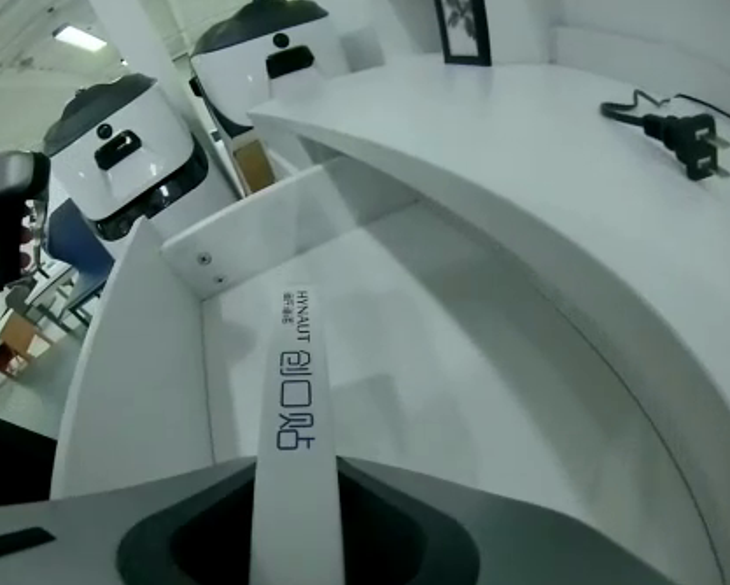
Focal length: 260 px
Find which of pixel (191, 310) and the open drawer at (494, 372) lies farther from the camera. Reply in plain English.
As for pixel (191, 310) and the open drawer at (494, 372), the farther away is pixel (191, 310).
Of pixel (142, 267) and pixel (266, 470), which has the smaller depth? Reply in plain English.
Of pixel (142, 267) and pixel (266, 470), the lower depth value goes to pixel (266, 470).
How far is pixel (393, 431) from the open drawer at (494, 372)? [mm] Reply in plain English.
The Euclidean distance from pixel (393, 431) to the open drawer at (494, 372) measures 82 millimetres.
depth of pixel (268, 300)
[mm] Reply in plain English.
Pixel (268, 300) sits 254 millimetres from the camera.
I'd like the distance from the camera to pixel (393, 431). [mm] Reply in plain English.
From the lens, pixel (393, 431) is about 160 millimetres away.
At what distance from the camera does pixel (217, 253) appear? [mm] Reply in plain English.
Along the camera's viewing axis, pixel (217, 253) is 246 millimetres out.
